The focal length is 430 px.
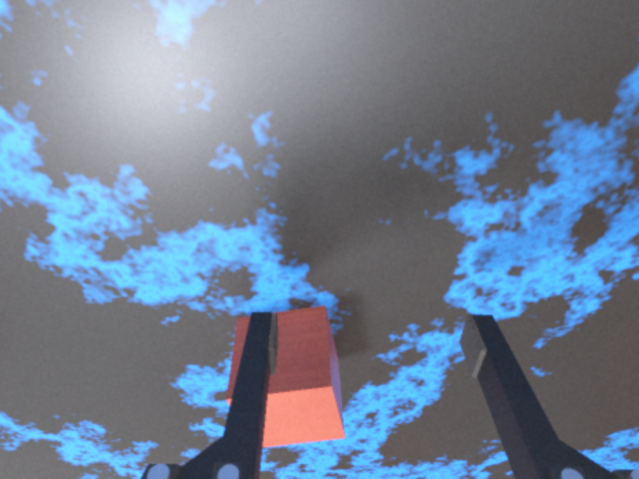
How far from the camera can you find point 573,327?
18.6 centimetres

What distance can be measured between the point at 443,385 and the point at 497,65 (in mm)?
153

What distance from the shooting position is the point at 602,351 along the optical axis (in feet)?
0.65

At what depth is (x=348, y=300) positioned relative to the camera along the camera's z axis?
6.67 inches

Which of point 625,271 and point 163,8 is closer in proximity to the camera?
point 163,8

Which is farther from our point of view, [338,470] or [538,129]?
[338,470]

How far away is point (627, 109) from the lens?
0.12 metres

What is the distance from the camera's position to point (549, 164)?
0.14 m

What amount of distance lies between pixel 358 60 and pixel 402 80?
0.01 m

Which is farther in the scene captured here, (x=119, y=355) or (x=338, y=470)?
(x=338, y=470)

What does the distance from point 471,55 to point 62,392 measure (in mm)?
223

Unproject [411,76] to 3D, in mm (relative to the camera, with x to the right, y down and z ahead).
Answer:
(25, -44, 116)

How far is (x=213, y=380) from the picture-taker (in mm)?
200

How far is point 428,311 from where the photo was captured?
0.17 m

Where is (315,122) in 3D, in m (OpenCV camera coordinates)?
(-0.001, -0.034, 0.123)

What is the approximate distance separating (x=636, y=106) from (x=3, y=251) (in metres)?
0.21

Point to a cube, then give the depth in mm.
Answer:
(298, 380), 146 mm

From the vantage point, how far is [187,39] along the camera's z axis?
0.352ft
